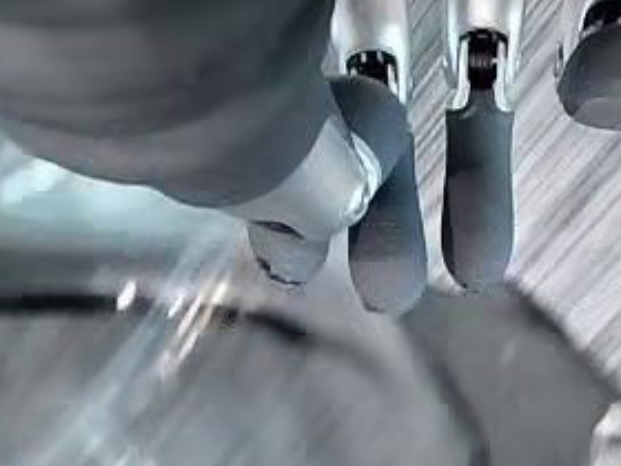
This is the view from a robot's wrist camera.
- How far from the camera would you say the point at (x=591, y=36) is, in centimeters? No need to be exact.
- Looks like 12 centimeters.
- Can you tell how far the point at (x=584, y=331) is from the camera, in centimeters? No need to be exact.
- It's about 57 centimeters away.
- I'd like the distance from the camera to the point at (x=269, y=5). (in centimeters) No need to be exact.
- It's roughly 6 centimeters from the lens.
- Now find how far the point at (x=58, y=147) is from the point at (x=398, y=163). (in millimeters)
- 77 millimeters or so.
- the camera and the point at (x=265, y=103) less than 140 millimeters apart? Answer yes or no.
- yes
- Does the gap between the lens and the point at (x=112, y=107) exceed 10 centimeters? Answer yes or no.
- no
